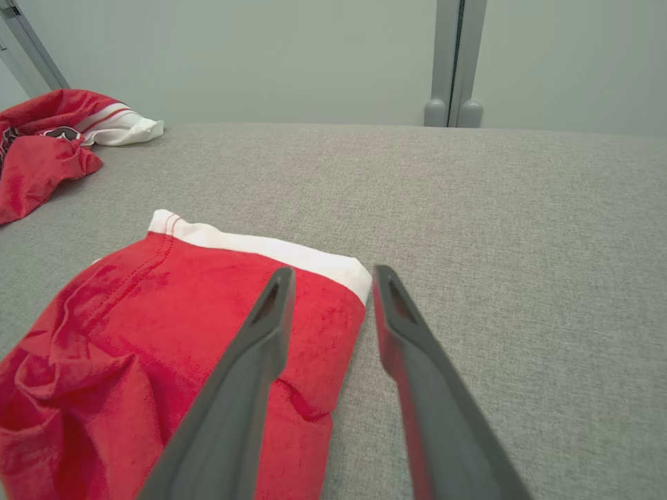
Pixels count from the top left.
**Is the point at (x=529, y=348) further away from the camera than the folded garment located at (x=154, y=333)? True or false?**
True.

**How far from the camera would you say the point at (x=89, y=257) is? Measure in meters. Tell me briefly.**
Roughly 0.277 meters.

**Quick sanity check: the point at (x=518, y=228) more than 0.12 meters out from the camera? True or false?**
True.

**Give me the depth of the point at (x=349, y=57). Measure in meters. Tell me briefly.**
Somewhere near 0.653 meters.

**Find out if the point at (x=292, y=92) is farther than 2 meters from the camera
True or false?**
False.

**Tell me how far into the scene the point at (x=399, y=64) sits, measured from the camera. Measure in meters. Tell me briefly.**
It's roughly 0.639 meters from the lens.

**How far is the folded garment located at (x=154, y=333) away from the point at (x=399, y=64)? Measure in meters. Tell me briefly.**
I get 0.650 meters.

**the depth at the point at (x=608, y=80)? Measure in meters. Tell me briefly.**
Estimated at 0.556 meters.

